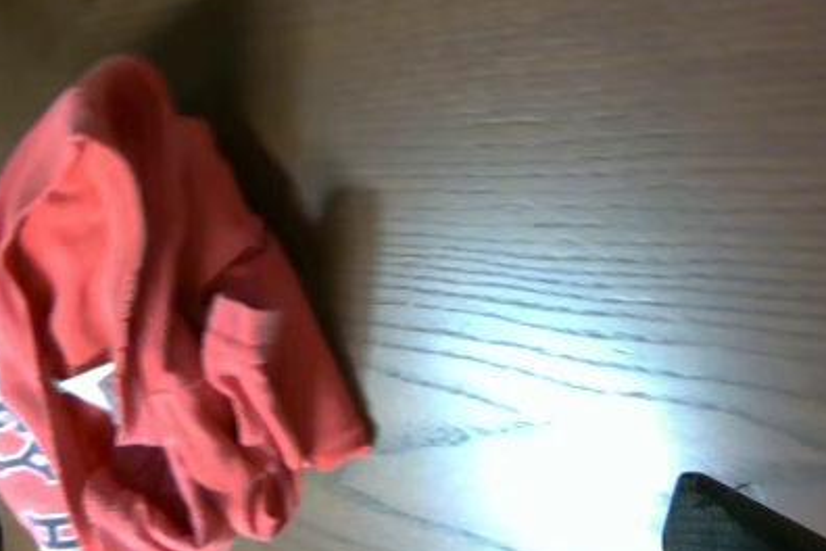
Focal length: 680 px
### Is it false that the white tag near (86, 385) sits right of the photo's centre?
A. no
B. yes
B. yes

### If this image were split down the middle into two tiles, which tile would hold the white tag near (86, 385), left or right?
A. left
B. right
A. left

